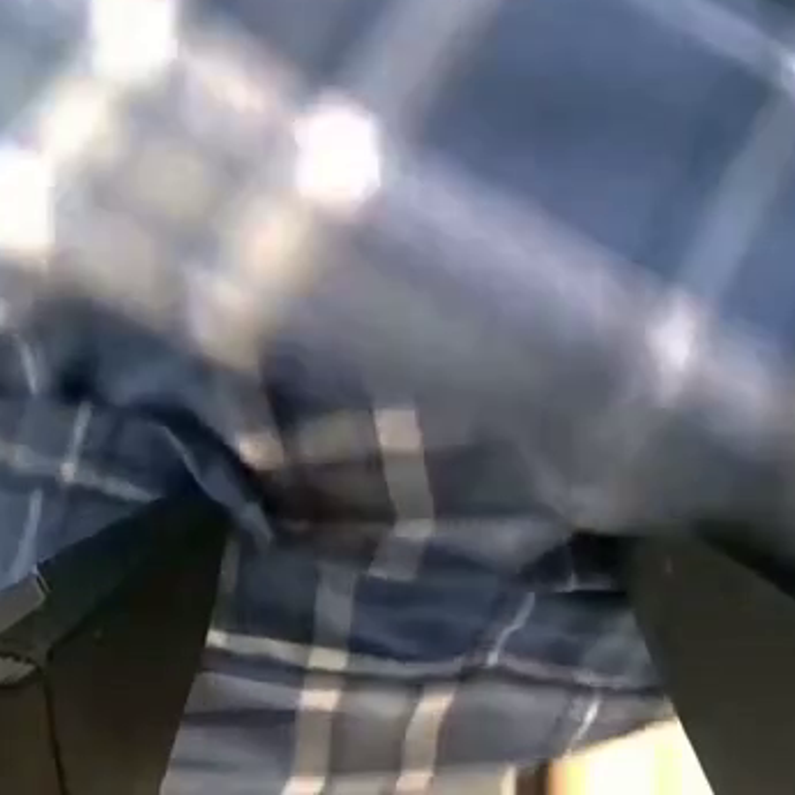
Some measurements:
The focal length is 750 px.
How far would my fingertips travel in a straight line to get to the plaid shirt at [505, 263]? Tell me briefly. Answer: Around 48 millimetres, I'd say.
